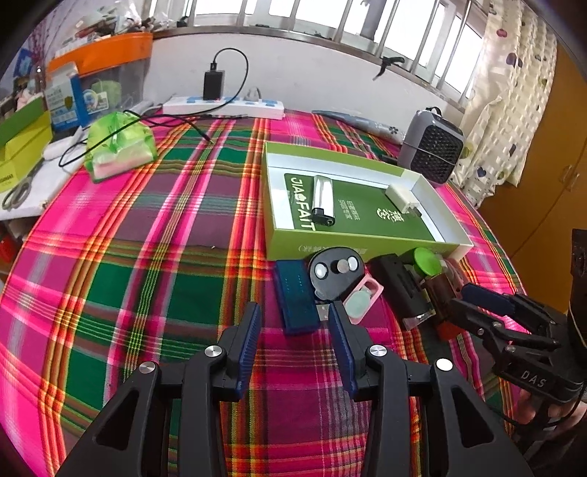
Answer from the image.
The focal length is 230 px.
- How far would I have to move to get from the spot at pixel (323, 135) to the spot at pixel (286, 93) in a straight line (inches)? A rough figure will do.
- 11 inches
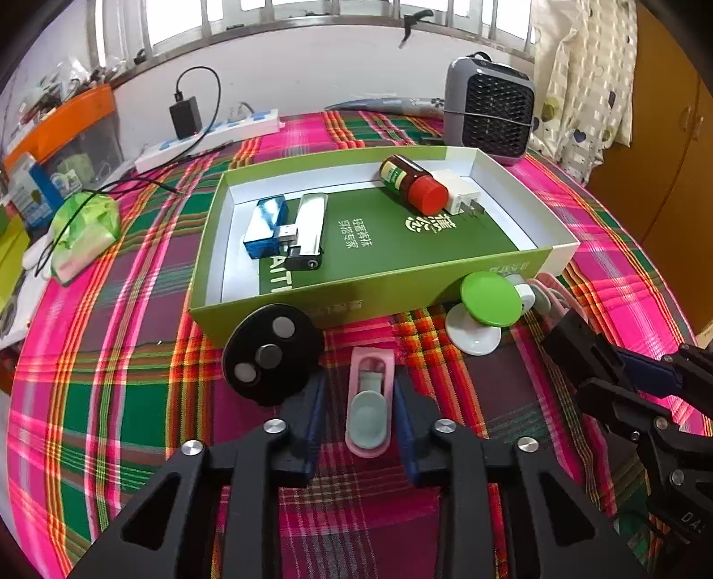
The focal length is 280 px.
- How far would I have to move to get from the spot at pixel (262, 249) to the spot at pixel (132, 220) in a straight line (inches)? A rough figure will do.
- 8 inches
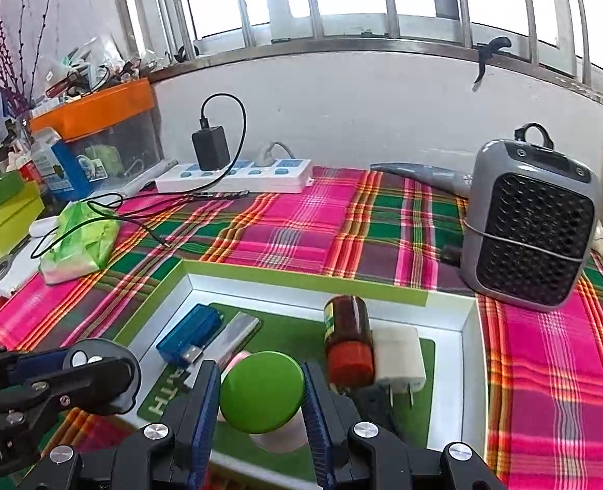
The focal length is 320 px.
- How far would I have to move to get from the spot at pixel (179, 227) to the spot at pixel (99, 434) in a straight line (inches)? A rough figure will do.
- 11 inches
